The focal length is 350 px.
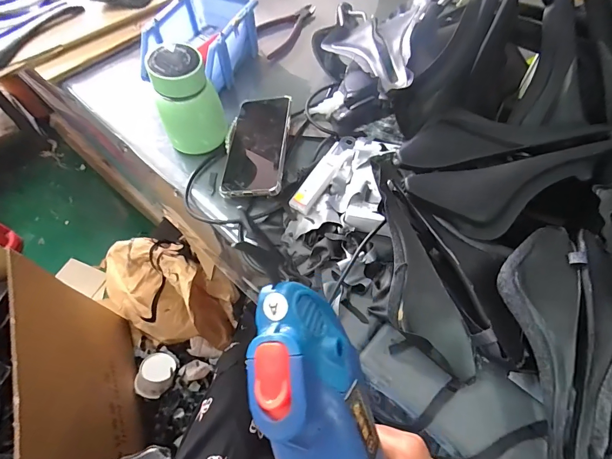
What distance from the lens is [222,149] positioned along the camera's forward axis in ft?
1.580

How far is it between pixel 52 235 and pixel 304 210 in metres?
1.467

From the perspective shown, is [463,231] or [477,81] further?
[477,81]

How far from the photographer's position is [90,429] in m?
0.810

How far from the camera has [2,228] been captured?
1.357 meters

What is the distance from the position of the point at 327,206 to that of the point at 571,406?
29.8 cm

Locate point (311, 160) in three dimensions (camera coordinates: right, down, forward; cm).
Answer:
(0.8, -9.1, 46.4)

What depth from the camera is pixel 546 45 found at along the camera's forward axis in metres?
0.373

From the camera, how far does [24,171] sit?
5.085ft

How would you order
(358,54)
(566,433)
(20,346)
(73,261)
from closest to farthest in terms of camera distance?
(566,433), (358,54), (20,346), (73,261)

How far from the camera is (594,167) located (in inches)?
14.88

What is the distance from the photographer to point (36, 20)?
0.614 m

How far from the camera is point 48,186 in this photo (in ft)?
5.067

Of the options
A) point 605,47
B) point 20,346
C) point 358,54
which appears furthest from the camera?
point 20,346

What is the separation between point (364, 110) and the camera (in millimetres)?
453

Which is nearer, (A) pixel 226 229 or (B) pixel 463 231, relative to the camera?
(B) pixel 463 231

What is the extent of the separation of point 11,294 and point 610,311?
91.3 cm

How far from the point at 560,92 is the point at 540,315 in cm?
24.4

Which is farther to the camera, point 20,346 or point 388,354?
point 20,346

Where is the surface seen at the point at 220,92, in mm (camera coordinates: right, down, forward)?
(-137, -220, 560)

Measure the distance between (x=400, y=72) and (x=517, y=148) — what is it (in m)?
0.160

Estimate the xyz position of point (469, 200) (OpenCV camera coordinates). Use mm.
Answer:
(170, -30, 364)

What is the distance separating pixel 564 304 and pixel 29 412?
948 mm
